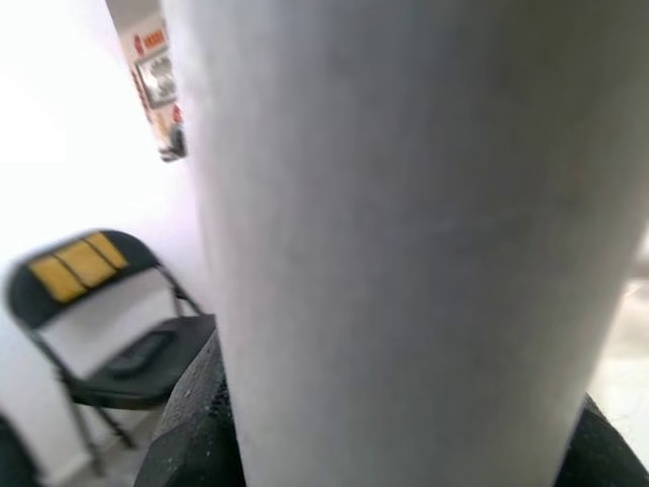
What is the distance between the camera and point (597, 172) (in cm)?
4.8

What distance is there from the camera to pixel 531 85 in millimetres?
44

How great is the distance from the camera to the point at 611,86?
0.045m

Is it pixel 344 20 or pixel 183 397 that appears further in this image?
pixel 183 397

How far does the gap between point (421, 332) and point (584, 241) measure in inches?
0.89

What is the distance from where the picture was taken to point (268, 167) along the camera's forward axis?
49 mm

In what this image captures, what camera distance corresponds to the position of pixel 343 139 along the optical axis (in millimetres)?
47

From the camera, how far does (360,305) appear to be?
5.1 centimetres

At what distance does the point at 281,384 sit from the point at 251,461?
0.61 inches

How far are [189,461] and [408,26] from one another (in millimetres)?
61

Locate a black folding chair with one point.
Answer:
(100, 315)

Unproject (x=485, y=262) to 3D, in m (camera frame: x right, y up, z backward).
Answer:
(0.019, -0.003, -0.049)

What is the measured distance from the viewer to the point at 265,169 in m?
0.050

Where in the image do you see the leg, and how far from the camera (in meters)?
(406, 232), 0.048 meters

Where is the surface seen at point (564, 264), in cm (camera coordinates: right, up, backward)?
(2.9, -0.3, -5.0)

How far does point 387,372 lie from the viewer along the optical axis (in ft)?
0.173

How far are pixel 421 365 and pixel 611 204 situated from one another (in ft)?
0.099
